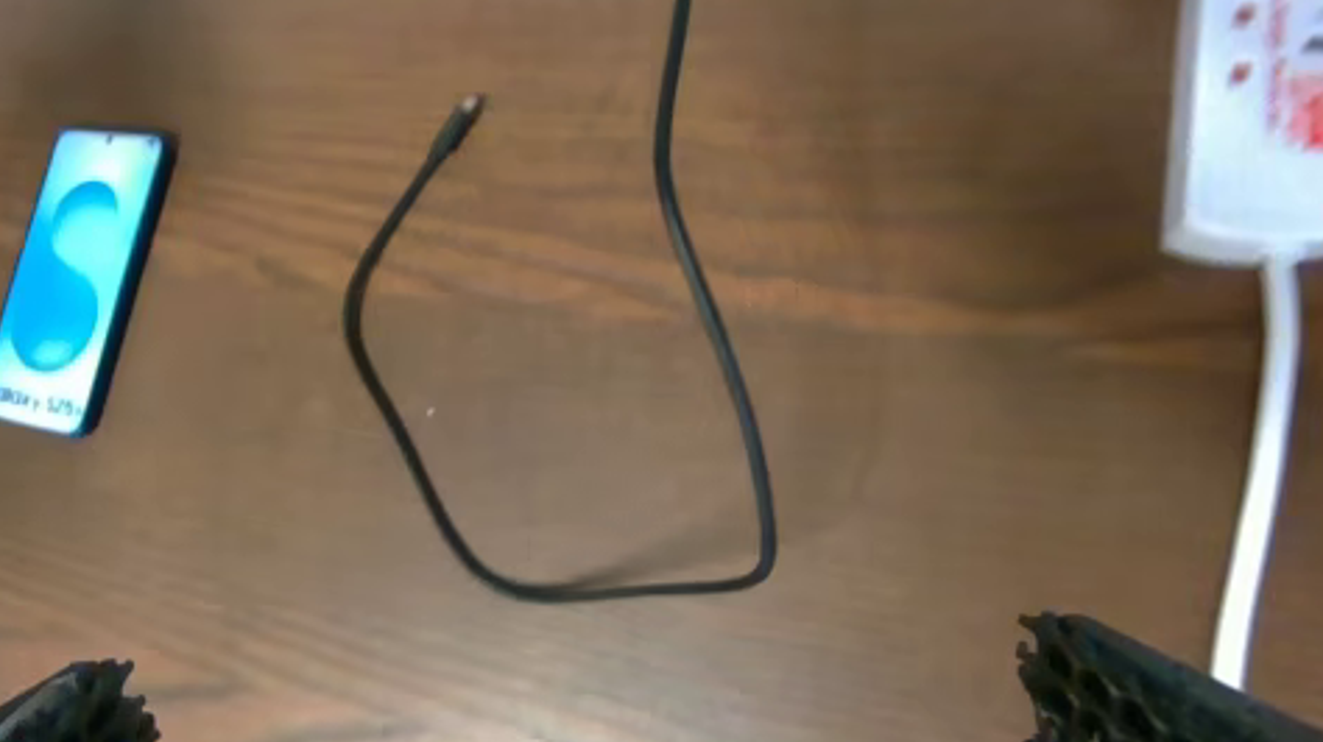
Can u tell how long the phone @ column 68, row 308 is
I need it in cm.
15.2 cm

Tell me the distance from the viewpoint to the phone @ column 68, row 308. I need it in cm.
44.7 cm

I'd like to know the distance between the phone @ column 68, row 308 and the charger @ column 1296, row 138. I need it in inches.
20.0 in

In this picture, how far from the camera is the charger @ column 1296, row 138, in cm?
29.5 cm

